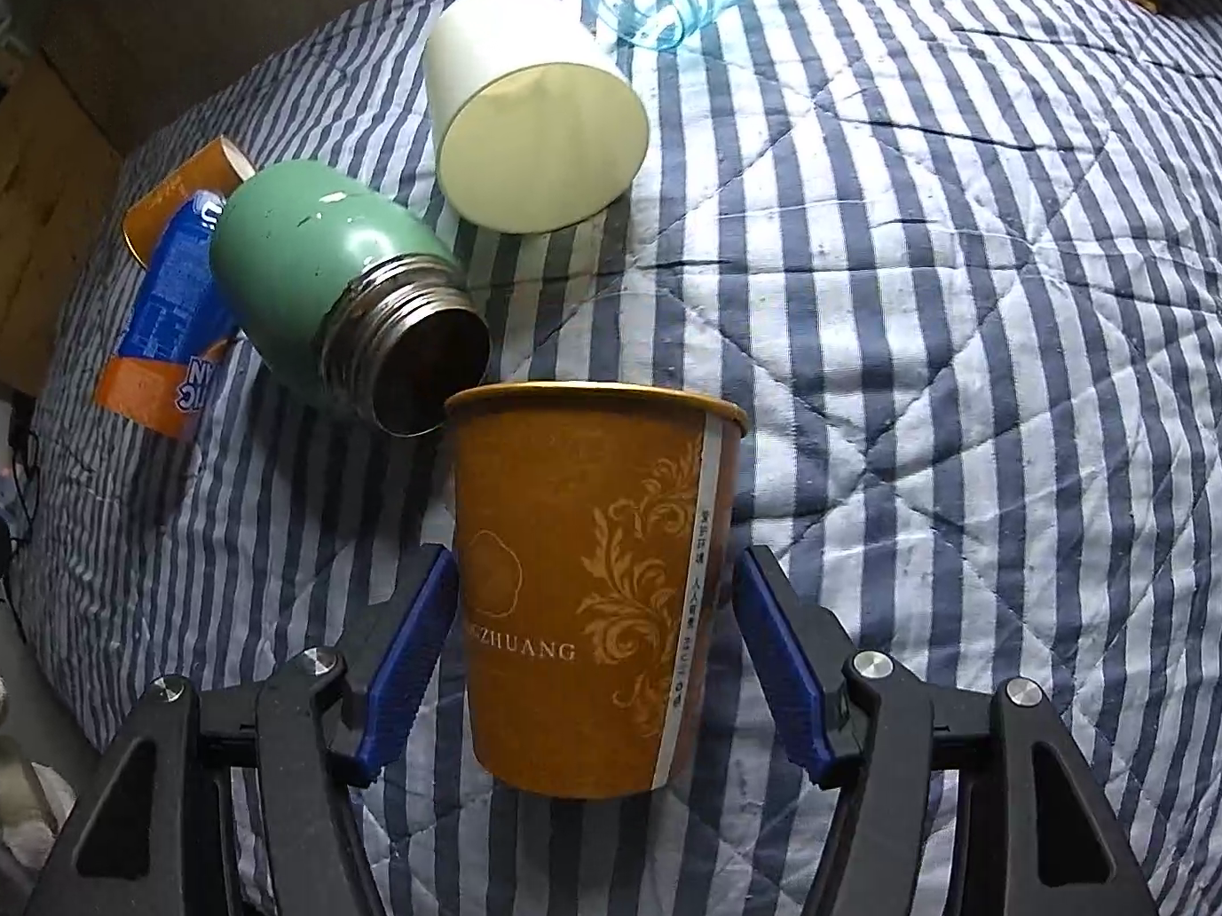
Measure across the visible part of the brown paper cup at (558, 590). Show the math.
Physical span ~ 5.5 cm
Edge pixels: (461, 590), (716, 590)
Span in pixels = 716 - 461 = 255 px
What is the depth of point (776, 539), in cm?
14.8
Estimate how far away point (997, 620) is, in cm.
11.7
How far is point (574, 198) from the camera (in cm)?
19.3
